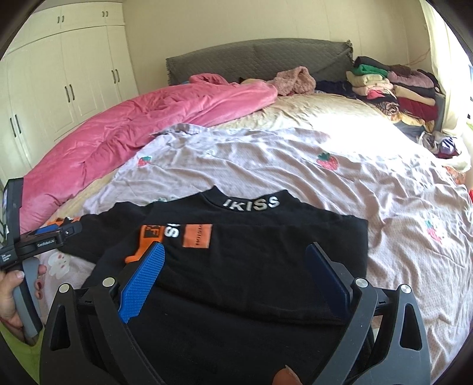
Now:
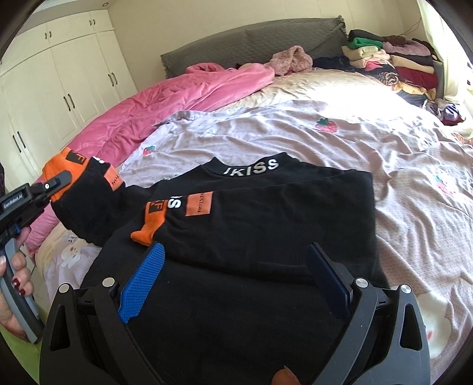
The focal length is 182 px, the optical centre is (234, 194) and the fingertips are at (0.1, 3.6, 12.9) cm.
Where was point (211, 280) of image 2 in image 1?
[208, 316]
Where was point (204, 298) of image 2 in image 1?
[201, 333]
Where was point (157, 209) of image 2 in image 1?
[153, 235]
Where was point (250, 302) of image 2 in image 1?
[246, 340]
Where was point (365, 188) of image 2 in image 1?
[361, 237]
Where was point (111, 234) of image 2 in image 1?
[103, 252]
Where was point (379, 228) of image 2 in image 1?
[369, 275]
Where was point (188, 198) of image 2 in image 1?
[185, 228]
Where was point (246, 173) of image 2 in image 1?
[246, 208]
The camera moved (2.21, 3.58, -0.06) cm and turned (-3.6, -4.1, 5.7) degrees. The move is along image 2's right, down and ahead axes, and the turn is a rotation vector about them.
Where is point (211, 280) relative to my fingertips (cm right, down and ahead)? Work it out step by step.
Match in image 1: (208, 316)
Lens distortion: noticeable, but triangulation still works here
With the camera's turn undone = (208, 316) rotated by (3.6, 4.1, -5.7) degrees = (233, 301)
Parallax in x = 233 - 211 = 22 px
Pixels from centre = 233 - 234 = -1 px
Depth = (focal length · move right - pixels from centre · move ahead) / parallax = (182 · 2.21 - (-1) · (-0.06)) / 22 = (402.22 - 0.06) / 22 = 402.16 / 22 = 18.3 cm
Right of the camera ≈ -2.6 cm
Down from the camera ≈ 9.5 cm
Offset = (right, down, depth) - fingertips = (-2.6, 9.5, 18.3) - (0.1, 3.6, 12.9) = (-2.7, 5.9, 5.4) cm
Between the fingers? no
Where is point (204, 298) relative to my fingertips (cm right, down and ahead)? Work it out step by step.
Match in image 1: (201, 333)
Lens distortion: noticeable, but triangulation still works here
With the camera's turn undone = (201, 333) rotated by (3.6, 4.1, -5.7) degrees = (228, 317)
Parallax in x = 228 - 204 = 24 px
Pixels from centre = 228 - 234 = -6 px
Depth = (focal length · move right - pixels from centre · move ahead) / parallax = (182 · 2.21 - (-6) · (-0.06)) / 24 = (402.22 - 0.36) / 24 = 401.86 / 24 = 16.7 cm
Right of the camera ≈ -3.2 cm
Down from the camera ≈ 10.9 cm
Offset = (right, down, depth) - fingertips = (-3.2, 10.9, 16.7) - (0.1, 3.6, 12.9) = (-3.3, 7.3, 3.8) cm
Between the fingers? no
